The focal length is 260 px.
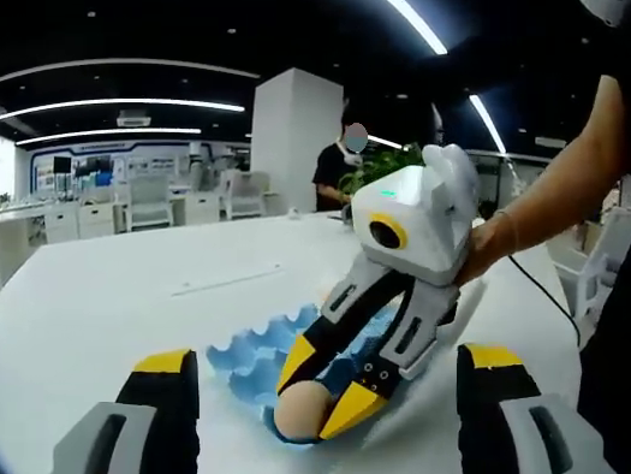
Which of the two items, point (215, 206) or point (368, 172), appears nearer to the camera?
point (368, 172)

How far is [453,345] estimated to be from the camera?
265mm

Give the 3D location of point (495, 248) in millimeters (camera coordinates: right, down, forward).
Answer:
(160, 11, 186)

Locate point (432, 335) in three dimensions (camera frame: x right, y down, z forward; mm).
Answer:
(72, 61, 138)

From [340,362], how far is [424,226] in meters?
0.134

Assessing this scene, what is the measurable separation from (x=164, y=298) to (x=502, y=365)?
0.431 meters

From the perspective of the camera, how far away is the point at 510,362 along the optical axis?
0.074m

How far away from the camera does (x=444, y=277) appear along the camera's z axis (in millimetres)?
143

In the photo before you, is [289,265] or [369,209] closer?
[369,209]

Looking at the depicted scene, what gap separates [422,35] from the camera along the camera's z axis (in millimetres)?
1707

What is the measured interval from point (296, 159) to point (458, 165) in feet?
10.965

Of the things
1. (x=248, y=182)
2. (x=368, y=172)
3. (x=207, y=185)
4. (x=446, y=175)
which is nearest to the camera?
(x=446, y=175)

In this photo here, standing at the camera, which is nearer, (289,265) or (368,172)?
(289,265)

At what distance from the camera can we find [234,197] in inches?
108.07

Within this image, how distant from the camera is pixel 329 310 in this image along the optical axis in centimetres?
18.5

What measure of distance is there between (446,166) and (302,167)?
3378 mm

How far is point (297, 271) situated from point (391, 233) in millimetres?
392

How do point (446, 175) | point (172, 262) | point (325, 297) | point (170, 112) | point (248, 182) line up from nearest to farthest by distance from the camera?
point (446, 175)
point (325, 297)
point (172, 262)
point (248, 182)
point (170, 112)

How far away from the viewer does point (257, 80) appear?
11.916 ft

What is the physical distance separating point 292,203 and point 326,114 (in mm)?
1441

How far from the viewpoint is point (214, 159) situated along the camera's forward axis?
6.324 meters

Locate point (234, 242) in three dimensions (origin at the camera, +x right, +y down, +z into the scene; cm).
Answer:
(-23.8, 1.6, 72.9)

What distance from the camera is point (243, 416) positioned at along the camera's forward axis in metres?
0.170
